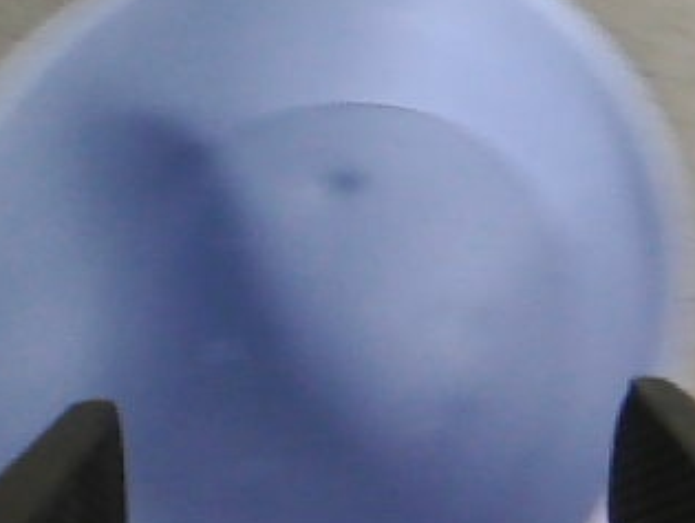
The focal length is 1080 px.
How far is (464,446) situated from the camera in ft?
0.79

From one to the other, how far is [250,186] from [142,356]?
0.159 feet

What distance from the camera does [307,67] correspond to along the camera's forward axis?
0.25 meters

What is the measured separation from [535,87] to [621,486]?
130 mm

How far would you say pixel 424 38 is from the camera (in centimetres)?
23.4

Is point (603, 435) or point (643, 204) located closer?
point (643, 204)

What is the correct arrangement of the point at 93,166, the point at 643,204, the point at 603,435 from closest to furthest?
the point at 643,204 → the point at 603,435 → the point at 93,166

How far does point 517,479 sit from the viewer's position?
9.12 inches

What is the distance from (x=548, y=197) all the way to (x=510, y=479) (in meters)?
0.06

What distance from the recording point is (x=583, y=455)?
0.22 metres

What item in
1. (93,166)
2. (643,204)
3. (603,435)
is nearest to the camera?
(643,204)

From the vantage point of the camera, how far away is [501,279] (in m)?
0.25

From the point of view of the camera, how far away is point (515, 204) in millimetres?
253

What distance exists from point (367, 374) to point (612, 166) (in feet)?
0.25

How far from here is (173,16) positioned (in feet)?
0.76

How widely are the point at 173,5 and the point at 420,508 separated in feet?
0.39

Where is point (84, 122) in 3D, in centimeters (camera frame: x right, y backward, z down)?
(-5.8, -24.0, -3.1)

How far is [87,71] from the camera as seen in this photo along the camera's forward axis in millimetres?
233

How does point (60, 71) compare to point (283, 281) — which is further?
point (283, 281)

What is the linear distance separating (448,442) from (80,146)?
10.5cm

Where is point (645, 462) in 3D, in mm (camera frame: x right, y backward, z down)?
(29, -105, 19)

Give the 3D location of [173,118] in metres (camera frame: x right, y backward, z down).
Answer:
(-0.041, -0.255, -0.034)

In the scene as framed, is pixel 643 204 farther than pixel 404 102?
No
